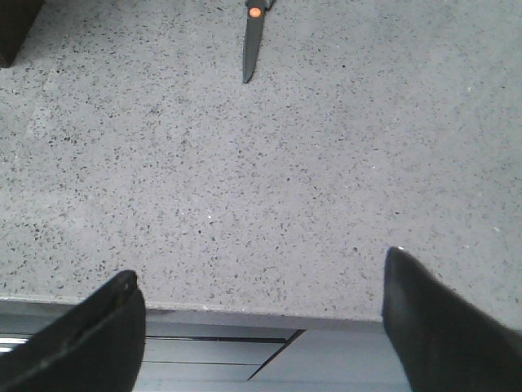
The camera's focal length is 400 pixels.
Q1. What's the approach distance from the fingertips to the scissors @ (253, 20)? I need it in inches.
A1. 11.8

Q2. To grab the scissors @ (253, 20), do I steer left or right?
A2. left

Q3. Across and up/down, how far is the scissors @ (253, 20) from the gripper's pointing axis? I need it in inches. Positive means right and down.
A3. -0.4, -3.3

